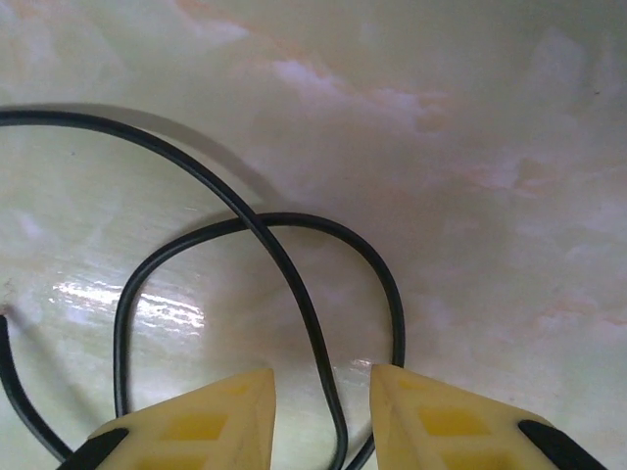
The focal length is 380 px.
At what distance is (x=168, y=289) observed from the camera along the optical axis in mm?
96

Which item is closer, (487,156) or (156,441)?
(156,441)

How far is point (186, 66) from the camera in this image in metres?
0.084

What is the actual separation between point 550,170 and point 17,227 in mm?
131

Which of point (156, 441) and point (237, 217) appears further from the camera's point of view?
point (237, 217)

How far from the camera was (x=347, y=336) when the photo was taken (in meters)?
0.102

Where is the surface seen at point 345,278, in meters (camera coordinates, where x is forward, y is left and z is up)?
(0.098, -0.007, -0.011)

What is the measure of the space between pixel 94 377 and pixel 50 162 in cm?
5.7

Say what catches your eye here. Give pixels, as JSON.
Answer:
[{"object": "black cable", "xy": [295, 284]}]

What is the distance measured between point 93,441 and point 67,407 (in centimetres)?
5.4

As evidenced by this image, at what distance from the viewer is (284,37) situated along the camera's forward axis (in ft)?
0.276

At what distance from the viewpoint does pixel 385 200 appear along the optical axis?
3.69 inches

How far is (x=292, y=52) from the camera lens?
0.085 meters

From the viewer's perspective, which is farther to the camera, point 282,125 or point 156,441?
point 282,125

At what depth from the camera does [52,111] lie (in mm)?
85

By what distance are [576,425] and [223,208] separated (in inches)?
4.75

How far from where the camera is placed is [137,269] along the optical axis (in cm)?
9.4

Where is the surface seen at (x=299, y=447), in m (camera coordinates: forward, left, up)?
(0.109, 0.005, -0.061)
